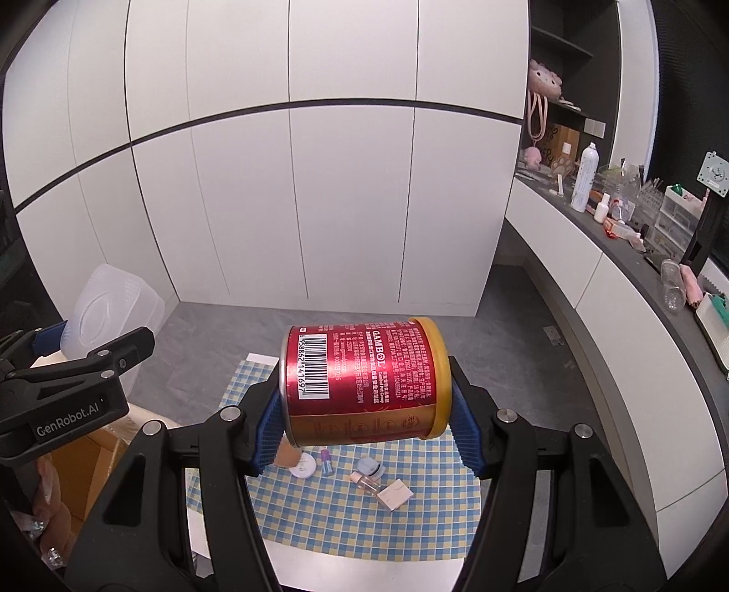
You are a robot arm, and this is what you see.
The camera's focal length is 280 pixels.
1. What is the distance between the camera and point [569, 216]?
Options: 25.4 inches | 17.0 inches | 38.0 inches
25.4 inches
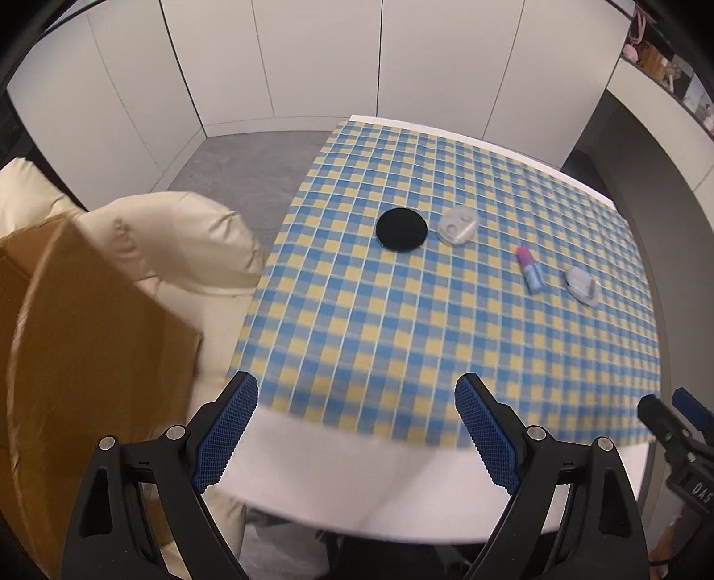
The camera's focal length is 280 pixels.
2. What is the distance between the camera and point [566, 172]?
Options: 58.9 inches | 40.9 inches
40.9 inches
